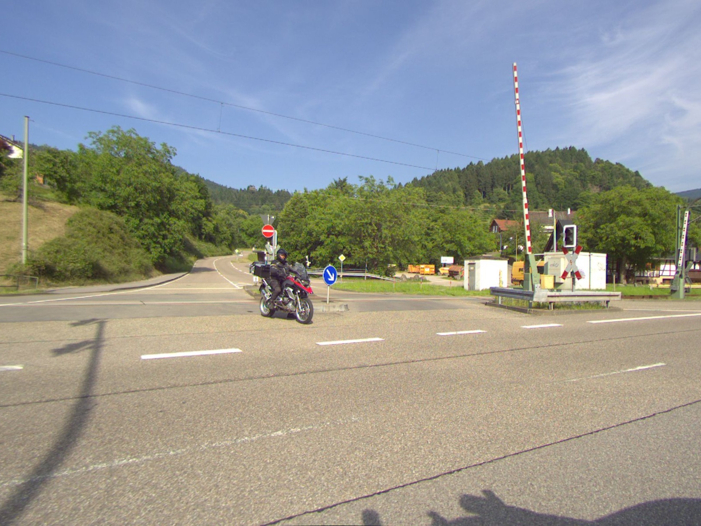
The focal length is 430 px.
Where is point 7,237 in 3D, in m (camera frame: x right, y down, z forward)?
(-20.42, -1.43, 25.10)

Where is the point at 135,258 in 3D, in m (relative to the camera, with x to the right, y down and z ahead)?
(-18.26, -0.35, 36.08)

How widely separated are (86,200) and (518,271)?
4276 centimetres

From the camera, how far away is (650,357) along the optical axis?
294 inches

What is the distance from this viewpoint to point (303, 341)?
7.89 m

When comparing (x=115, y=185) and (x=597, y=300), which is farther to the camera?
(x=115, y=185)

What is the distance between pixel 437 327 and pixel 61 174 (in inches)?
1567

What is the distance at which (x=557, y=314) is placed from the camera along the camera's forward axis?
44.8 ft

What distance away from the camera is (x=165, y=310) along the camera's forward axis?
11.5 meters

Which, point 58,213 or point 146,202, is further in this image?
point 146,202

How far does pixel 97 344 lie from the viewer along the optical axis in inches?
278

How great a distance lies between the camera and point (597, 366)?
672cm

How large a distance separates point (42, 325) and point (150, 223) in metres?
38.7

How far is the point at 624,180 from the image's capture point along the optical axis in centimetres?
5346

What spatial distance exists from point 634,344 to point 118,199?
45250mm

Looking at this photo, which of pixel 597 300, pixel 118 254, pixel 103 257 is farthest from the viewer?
pixel 118 254

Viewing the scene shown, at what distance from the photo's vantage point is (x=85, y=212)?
3506 centimetres

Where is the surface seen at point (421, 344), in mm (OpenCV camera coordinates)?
(1323, 1458, 8061)

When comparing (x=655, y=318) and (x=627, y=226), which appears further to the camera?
(x=627, y=226)

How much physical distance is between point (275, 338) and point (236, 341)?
0.81 meters

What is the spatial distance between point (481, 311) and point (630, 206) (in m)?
47.3

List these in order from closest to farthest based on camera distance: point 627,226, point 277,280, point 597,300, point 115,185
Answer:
point 277,280 → point 597,300 → point 115,185 → point 627,226

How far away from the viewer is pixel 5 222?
27078mm
